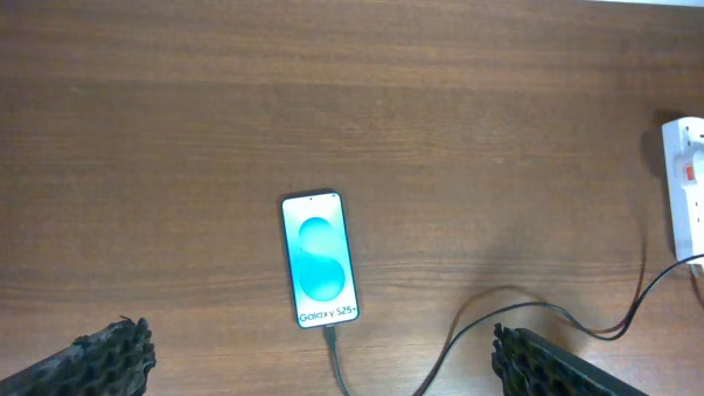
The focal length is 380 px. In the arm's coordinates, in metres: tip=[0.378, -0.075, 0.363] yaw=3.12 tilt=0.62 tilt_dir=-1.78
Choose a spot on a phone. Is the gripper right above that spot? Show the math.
Phone: pixel (321, 272)
Where the gripper would land: (288, 283)
Gap right in the image: about 0.040 m
Gap up in the image: about 0.013 m
Image right, in the arm's axes = (cos(yaw), sin(yaw)) = (cos(3.12), sin(3.12)) = (-1.000, 0.022)
Image up, in the arm's axes = (-sin(yaw), cos(yaw)) = (-0.022, -1.000)
Move = gap right * image right + gap up * image up = 0.040 * (-1.000, 0.022) + 0.013 * (-0.022, -1.000) = (-0.040, -0.012) m
Target = tip + move = (0.378, -0.075) + (-0.040, -0.012) = (0.338, -0.087) m
Length of the move = sqrt((-0.040)^2 + (-0.012)^2) = 0.042 m
Lined up (within 0.02 m)? 0.042 >= 0.02, so no
